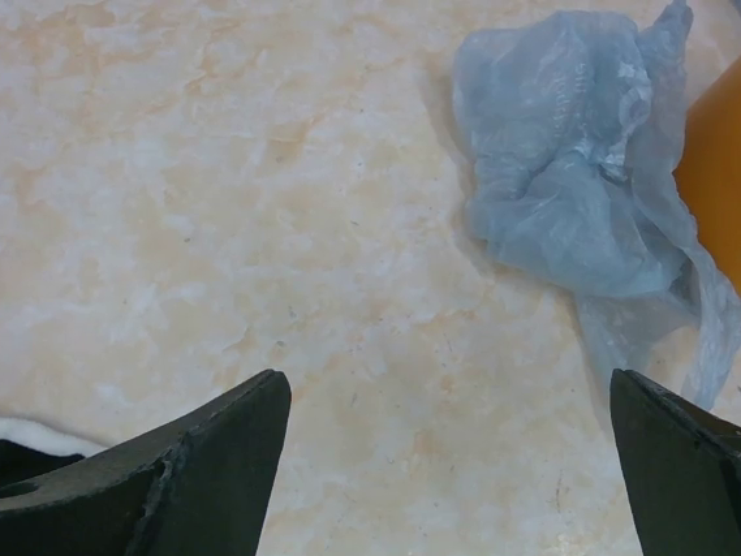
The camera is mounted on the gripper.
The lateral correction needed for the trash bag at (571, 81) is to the right.
